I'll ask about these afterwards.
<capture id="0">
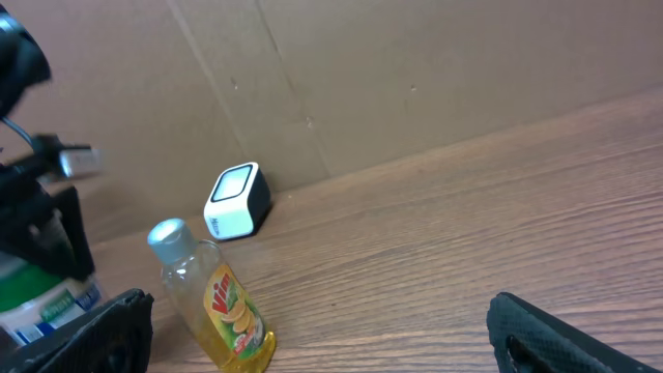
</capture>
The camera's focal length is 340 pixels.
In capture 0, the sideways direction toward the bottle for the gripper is left.
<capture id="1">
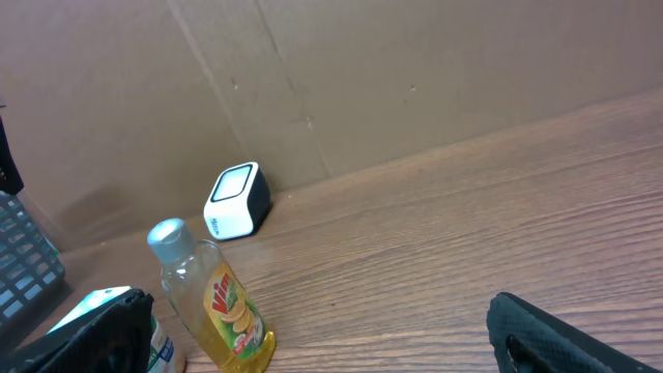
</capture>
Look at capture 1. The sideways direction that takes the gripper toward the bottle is left.
